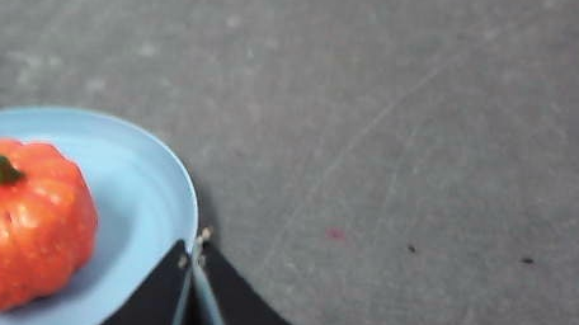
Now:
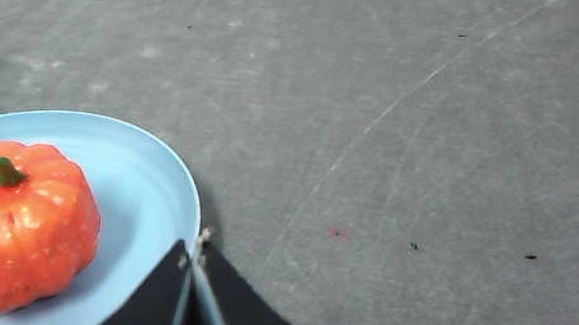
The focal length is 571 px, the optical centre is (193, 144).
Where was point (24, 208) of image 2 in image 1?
[22, 207]
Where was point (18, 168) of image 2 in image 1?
[15, 166]
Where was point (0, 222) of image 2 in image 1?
out of view
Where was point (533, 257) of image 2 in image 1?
[530, 260]
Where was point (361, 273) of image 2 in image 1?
[358, 275]
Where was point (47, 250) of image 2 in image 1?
[45, 250]
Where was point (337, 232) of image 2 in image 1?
[334, 234]
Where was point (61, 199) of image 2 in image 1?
[59, 198]
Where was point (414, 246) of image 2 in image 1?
[411, 249]
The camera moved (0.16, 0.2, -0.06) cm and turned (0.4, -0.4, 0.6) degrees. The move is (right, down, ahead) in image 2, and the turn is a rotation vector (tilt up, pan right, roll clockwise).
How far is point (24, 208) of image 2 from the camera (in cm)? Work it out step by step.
Same point in image 1: (22, 207)
Lens distortion: small
With the camera's turn undone = (22, 207) rotated by (-0.4, 0.4, -0.6) degrees = (27, 213)
Shift in y = 213 − 208 = 5 px, too small to triangulate
Depth ≈ 24.0 cm
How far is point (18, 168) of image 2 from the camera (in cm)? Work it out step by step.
Same point in image 1: (15, 166)
Lens distortion: small
With the camera's turn undone = (15, 166) rotated by (-0.4, 0.4, -0.6) degrees = (20, 172)
Shift in y = 172 − 168 = 4 px, too small to triangulate
Depth ≈ 25.8 cm
